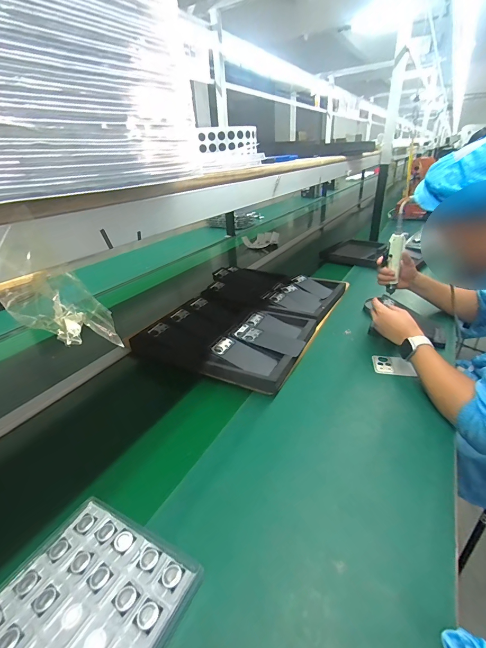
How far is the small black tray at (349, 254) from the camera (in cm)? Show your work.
Endpoints: (324, 250), (384, 256)
True size ≈ 28.4 cm
Apparent size = sqrt((384 - 324)^2 + (256 - 250)^2) = 60 px
Focal length ≈ 310 px
Distance = focal length * true size / apparent size = 310 * 28.4 / 60 = 146.7 cm
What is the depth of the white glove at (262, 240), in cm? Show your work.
Endpoints: (243, 244), (279, 236)
True size ≈ 21.5 cm
Apparent size = sqrt((279 - 243)^2 + (244 - 236)^2) = 37 px
Distance = focal length * true size / apparent size = 310 * 21.5 / 37 = 180.1 cm
